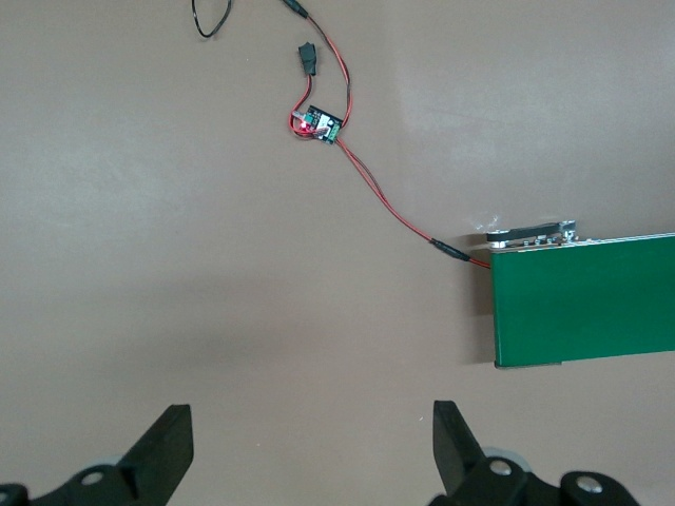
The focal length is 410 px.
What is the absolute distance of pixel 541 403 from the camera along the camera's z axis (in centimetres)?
60.1

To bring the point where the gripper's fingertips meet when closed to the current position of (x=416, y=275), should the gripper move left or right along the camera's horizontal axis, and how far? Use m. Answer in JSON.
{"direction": "right", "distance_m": 0.116}

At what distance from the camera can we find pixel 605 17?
20.55 inches

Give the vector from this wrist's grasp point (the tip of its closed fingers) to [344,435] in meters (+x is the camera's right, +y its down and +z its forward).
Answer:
(0.016, 0.207, 0.451)

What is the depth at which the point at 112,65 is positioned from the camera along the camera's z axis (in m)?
0.54

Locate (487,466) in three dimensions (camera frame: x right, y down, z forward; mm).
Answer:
(39, 55, 107)

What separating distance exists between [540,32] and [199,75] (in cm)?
45.1

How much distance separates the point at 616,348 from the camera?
1.672ft

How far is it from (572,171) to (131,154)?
23.78 inches

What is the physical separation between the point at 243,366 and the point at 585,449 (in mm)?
530

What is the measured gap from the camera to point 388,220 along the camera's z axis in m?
0.57

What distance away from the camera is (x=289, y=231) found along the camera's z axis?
0.57m

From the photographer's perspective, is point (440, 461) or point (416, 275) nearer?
point (440, 461)

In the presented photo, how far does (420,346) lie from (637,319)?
0.900 ft

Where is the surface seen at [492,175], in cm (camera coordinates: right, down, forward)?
(20.6, -11.2, 55.5)

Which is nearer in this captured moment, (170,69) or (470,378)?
(170,69)

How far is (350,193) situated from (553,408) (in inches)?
17.18

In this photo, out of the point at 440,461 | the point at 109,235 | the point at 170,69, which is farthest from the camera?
the point at 109,235

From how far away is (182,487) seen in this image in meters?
0.63

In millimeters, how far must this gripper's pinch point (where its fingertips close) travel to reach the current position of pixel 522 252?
414

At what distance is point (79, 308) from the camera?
0.59 metres

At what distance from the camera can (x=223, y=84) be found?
54.4cm

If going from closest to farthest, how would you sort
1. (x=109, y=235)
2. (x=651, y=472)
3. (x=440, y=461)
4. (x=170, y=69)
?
(x=440, y=461) → (x=170, y=69) → (x=109, y=235) → (x=651, y=472)

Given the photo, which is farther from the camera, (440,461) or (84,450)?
(84,450)

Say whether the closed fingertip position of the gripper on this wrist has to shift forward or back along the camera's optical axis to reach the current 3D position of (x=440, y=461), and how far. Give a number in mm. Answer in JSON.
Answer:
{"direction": "back", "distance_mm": 24}

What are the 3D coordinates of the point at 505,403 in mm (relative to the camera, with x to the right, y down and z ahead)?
(245, 216, 602)

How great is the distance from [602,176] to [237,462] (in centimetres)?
67.2
